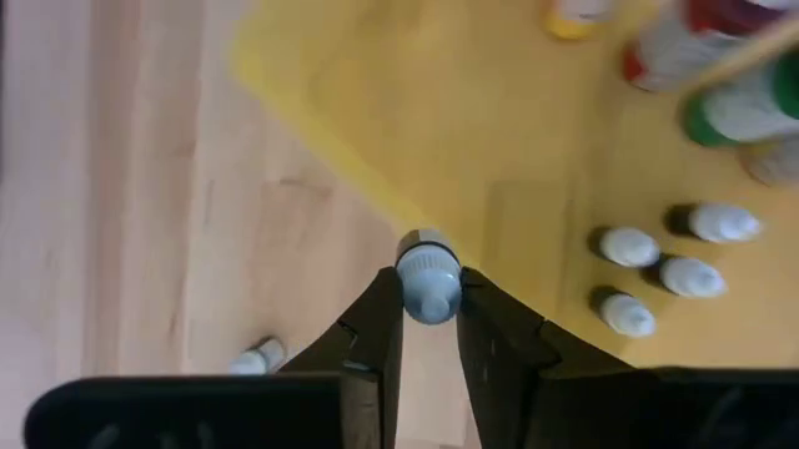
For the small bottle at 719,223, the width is 2 cm.
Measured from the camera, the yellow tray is 23 cm away.
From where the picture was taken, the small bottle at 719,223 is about 17 cm away.
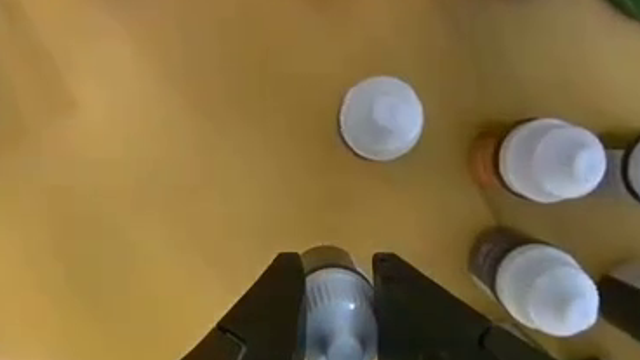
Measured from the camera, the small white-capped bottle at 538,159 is 11 cm away.
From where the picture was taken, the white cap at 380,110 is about 11 cm away.
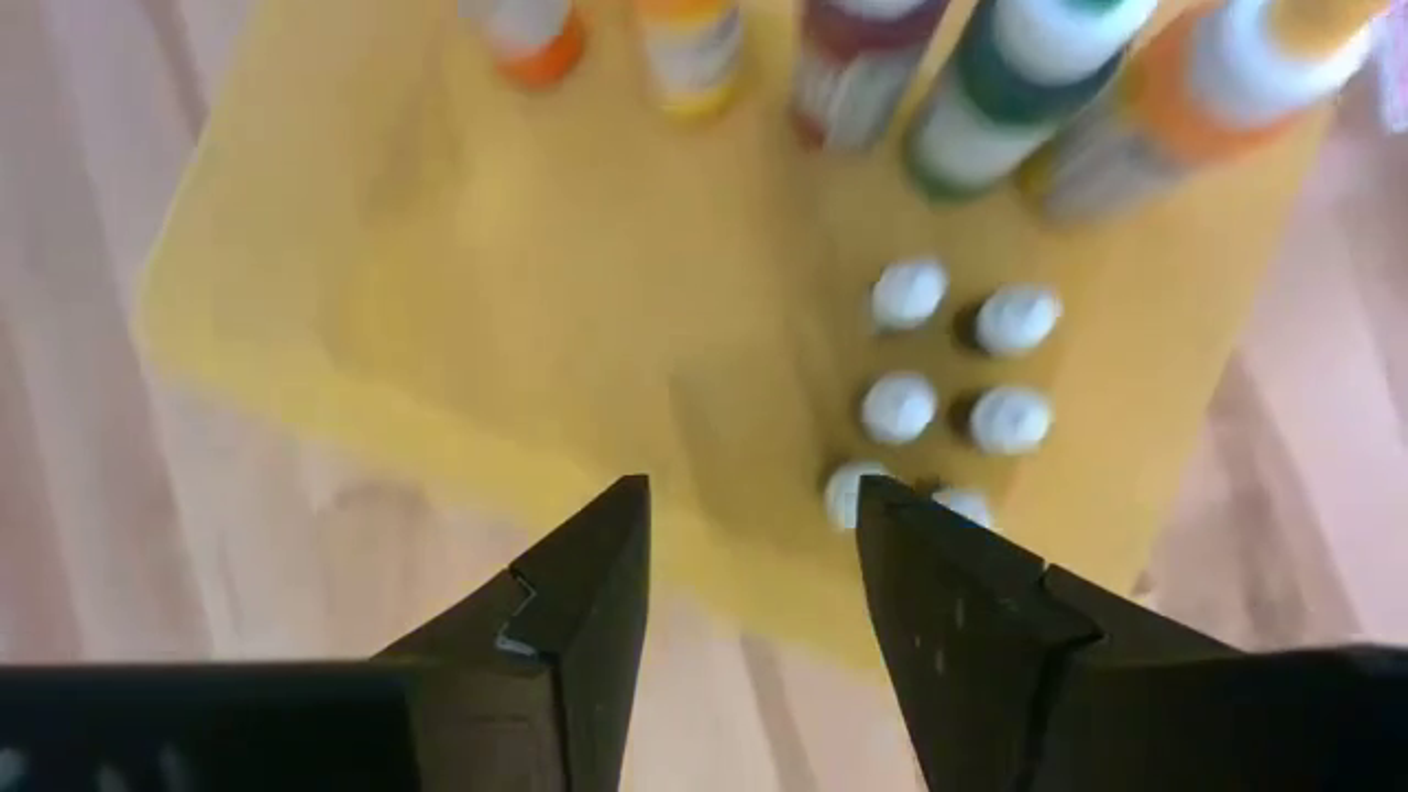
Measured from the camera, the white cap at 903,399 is 19 cm away.
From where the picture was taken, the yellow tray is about 24 cm away.
